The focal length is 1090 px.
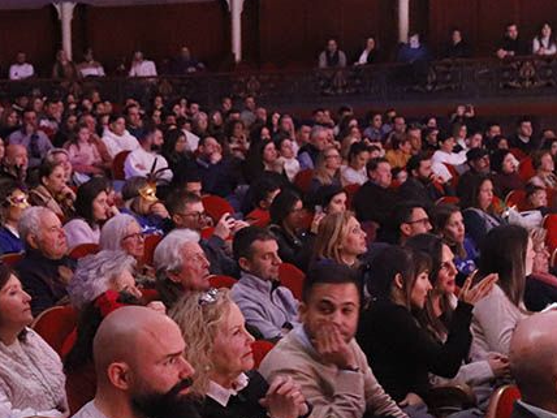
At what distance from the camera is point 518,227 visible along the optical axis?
4419 mm

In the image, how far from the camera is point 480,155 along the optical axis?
10.9m

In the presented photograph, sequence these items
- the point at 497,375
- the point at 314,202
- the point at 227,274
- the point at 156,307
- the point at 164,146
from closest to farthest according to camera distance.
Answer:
the point at 156,307
the point at 497,375
the point at 227,274
the point at 314,202
the point at 164,146

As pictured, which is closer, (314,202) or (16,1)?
(314,202)

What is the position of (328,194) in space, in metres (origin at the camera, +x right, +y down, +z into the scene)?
(0.30, -0.08, 6.72)

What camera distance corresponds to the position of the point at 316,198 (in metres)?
6.83

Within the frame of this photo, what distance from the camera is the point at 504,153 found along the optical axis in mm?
11524

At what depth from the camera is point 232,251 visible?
588cm

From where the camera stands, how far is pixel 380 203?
25.3 feet

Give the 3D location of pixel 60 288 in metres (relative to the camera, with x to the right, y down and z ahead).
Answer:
(-0.96, 0.35, 4.75)

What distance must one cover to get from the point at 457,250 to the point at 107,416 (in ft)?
12.0

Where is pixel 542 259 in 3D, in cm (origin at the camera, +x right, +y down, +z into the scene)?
(131, 26, 554)

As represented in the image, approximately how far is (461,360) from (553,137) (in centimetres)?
971

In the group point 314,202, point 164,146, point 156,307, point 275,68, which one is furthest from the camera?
point 275,68

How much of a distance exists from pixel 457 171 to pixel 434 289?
677 cm

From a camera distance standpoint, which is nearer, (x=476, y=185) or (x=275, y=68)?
(x=476, y=185)

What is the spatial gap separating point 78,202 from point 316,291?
3.25m

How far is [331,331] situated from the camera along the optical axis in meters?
3.22

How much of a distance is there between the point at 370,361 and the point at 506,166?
254 inches

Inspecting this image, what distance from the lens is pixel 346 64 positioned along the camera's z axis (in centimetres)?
1890

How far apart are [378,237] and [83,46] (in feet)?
52.4

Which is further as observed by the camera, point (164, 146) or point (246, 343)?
point (164, 146)

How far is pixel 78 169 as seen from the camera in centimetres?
1068
